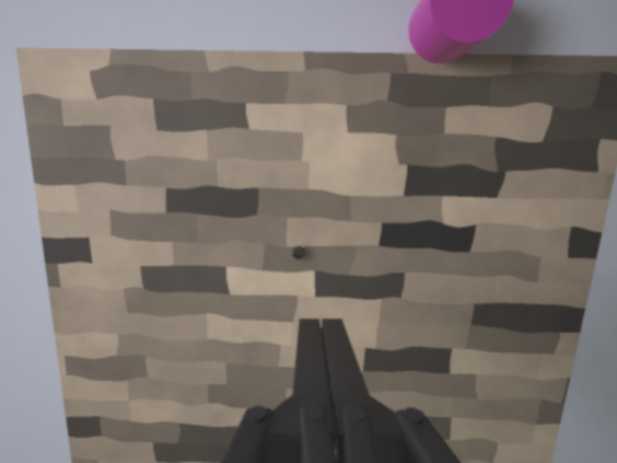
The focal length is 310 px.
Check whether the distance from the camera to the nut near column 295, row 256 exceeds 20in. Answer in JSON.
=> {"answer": false}
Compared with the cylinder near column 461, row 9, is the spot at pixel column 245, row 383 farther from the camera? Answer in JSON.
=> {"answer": true}
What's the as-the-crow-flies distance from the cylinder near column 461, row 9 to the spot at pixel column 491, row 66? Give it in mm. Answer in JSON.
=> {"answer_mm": 61}
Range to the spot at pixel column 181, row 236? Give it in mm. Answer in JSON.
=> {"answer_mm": 248}
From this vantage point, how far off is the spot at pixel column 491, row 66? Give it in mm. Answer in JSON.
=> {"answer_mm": 220}
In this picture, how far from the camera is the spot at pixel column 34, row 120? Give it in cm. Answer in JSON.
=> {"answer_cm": 22.8}
